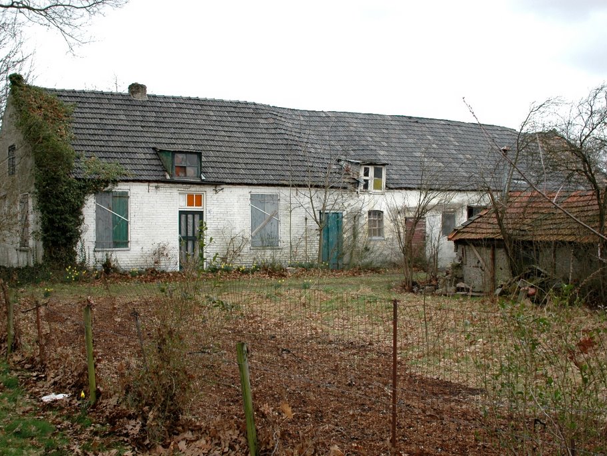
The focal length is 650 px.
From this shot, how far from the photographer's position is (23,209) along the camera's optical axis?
18782mm

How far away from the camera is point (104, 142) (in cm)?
2293

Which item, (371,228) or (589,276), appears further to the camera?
(371,228)

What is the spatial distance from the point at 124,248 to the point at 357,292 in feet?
29.3

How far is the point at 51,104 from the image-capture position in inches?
881

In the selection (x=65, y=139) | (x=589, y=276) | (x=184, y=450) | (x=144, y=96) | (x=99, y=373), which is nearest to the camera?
(x=184, y=450)

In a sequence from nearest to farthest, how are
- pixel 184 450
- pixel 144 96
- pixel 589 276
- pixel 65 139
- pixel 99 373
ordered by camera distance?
1. pixel 184 450
2. pixel 99 373
3. pixel 589 276
4. pixel 65 139
5. pixel 144 96

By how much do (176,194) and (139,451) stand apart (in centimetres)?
1702

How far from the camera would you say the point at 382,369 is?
8636 mm

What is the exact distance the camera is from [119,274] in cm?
2115

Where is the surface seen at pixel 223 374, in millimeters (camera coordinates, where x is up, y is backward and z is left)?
(-1611, -7161, 879)

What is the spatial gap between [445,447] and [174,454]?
8.23ft

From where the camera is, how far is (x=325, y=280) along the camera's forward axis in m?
20.9

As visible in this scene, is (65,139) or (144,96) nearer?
(65,139)

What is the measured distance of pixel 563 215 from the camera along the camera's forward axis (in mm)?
16407

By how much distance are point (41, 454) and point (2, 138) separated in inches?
578

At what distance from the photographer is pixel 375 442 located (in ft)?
19.8

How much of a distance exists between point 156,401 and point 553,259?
39.5 feet

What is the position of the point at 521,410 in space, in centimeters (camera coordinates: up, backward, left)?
(-156, -564, -186)

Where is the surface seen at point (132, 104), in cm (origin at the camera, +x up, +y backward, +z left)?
(477, -2518, 665)

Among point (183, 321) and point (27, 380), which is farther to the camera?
point (27, 380)

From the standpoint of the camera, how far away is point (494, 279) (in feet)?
58.2

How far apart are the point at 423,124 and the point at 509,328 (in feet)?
90.4
